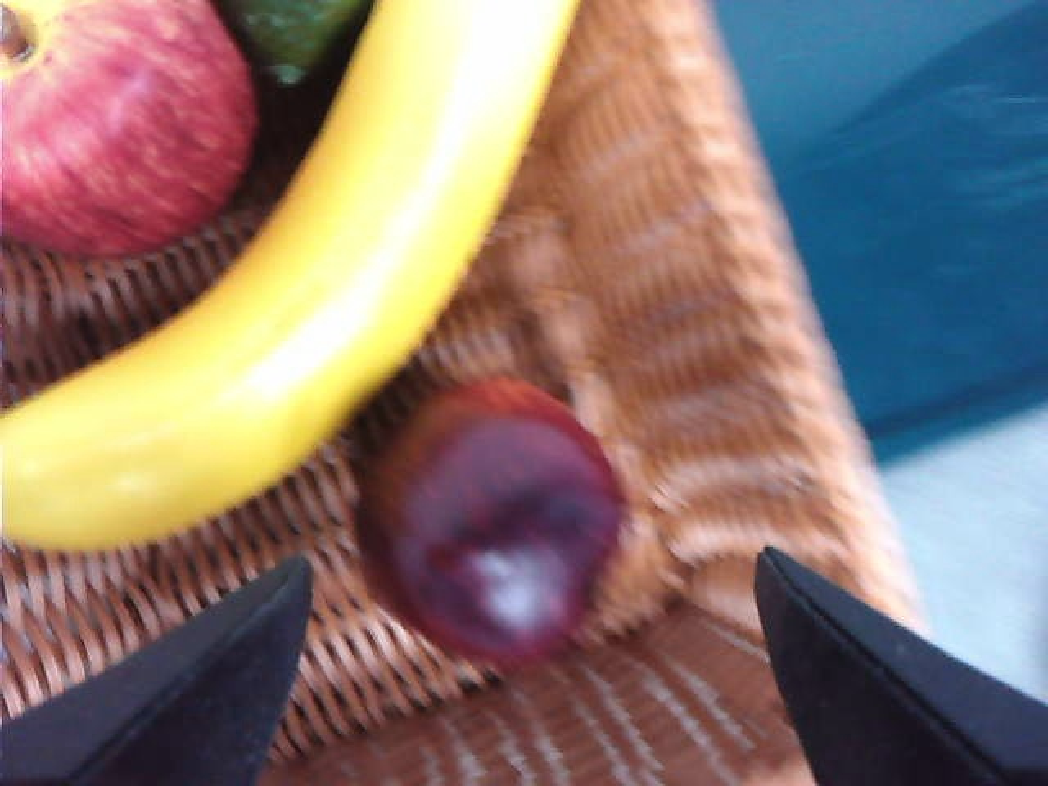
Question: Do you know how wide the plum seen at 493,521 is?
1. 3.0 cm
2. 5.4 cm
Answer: 2. 5.4 cm

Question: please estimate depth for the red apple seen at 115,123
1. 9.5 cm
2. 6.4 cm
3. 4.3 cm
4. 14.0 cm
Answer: 4. 14.0 cm

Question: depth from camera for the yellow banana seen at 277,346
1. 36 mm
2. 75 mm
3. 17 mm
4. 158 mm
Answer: 4. 158 mm

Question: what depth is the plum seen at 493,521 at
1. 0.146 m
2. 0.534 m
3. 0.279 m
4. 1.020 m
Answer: 1. 0.146 m

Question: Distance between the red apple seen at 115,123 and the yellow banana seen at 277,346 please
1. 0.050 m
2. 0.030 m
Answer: 1. 0.050 m

